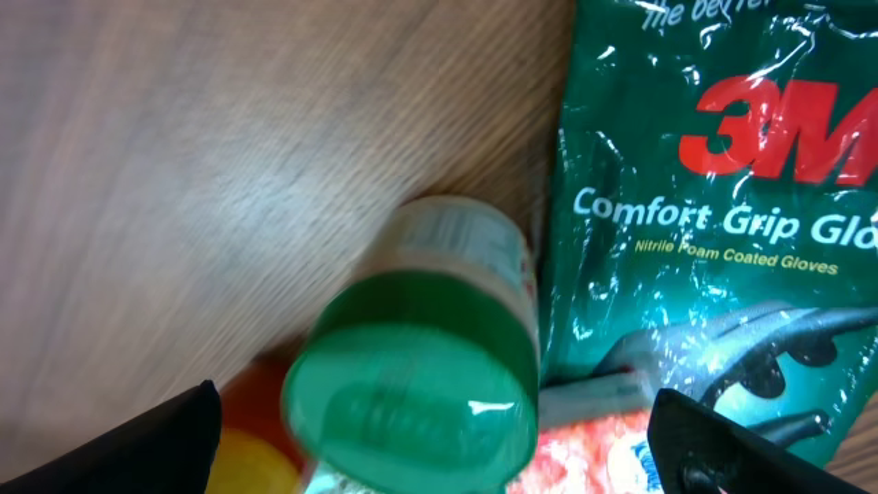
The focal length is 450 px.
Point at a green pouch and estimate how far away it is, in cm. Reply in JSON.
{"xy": [711, 273], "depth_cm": 15.6}
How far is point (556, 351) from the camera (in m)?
0.183
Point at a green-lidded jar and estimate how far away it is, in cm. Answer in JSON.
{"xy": [409, 389], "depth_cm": 10.7}
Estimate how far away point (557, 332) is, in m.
0.179
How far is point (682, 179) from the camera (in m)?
0.143
